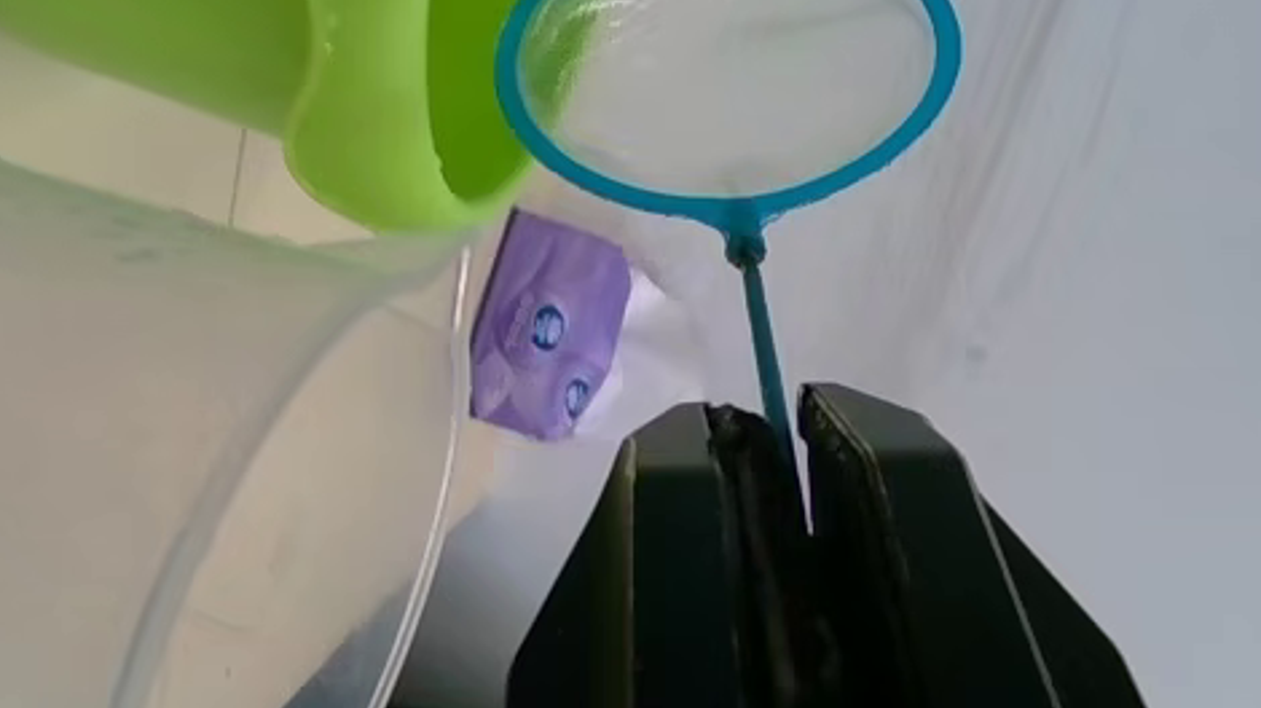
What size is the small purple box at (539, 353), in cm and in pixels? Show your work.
Real size ≈ 11.9 cm
Edge pixels: (515, 428), (579, 231)
Apparent size = √((579 - 515)² + (428 - 231)²) = 207 px
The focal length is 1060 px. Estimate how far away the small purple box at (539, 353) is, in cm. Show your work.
Depth = focal length × real size / apparent size = 1060 × 11.9 / 207 = 60.9 cm
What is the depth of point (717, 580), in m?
0.065
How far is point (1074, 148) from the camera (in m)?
0.639
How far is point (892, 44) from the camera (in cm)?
17.2
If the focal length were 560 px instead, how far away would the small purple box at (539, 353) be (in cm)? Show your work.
Depth = focal length × real size / apparent size = 560 × 11.9 / 207 = 32.2 cm
